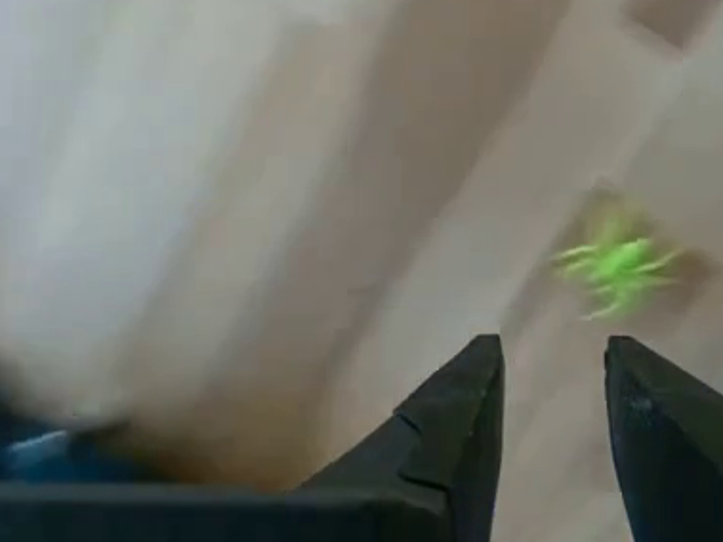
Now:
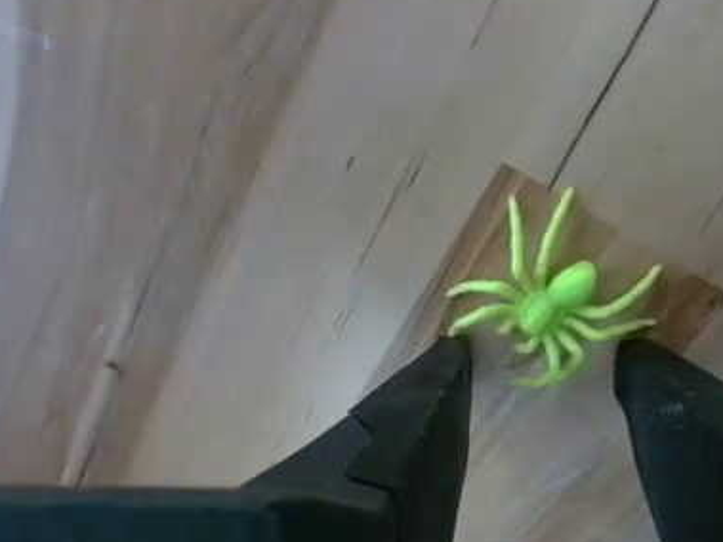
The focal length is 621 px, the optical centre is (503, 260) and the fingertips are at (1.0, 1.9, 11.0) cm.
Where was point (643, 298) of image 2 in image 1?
[674, 262]
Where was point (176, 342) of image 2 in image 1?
[396, 278]
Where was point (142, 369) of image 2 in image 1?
[374, 292]
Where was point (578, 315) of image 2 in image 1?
[635, 270]
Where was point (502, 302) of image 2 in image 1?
[593, 257]
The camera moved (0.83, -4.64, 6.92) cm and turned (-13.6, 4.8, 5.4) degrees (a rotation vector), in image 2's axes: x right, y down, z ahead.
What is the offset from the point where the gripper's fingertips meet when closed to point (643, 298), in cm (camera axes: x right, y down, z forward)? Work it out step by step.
Match in image 1: (674, 262)
Lens distortion: small
With the camera's turn undone = (674, 262) rotated by (13.6, -4.8, -5.4) degrees = (616, 99)
Shift in y = 99 - 298 = -199 px
Pixels from centre = 99 - 260 = -161 px
Depth = (focal length · move down - pixels from centre · move ahead) / shift = (621 · (-4.64) - (-161) · 6.92) / (-199) = (-2881.44 - (-1114.12)) / (-199) = -1767.32 / (-199) = 8.9 cm
Right of the camera = (x - centre x) · depth / focal length = (643 - 503) · 8.9 / 621 = 2.0 cm
Down from the camera = (y - centre y) · depth / focal length = (298 - 260) · 8.9 / 621 = 0.5 cm
From the fingertips = (right, down, depth) - fingertips = (2.0, 0.5, 8.9) - (1.0, 1.9, 11.0) = (1.0, -1.4, -2.1) cm
Would closing now pinch that exact spot? no
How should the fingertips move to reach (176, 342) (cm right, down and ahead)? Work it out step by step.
Match in image 1: (396, 278)
Lens distortion: small
With the camera's turn undone = (396, 278) rotated by (13.6, -4.8, -5.4) degrees = (334, 141)
Shift in y = 141 - 342 = -201 px
Pixels from centre = 141 - 260 = -119 px
Depth = (focal length · move down - pixels from centre · move ahead) / shift = (621 · (-4.64) - (-119) · 6.92) / (-201) = (-2881.44 - (-823.48)) / (-201) = -2057.96 / (-201) = 10.2 cm
Right of the camera = (x - centre x) · depth / focal length = (176 - 503) · 10.2 / 621 = -5.4 cm
Down from the camera = (y - centre y) · depth / focal length = (342 - 260) · 10.2 / 621 = 1.3 cm
From the fingertips = (right, down, depth) - fingertips = (-5.4, 1.3, 10.2) - (1.0, 1.9, 11.0) = (-6.4, -0.6, -0.8) cm
Would closing now pinch that exact spot? no
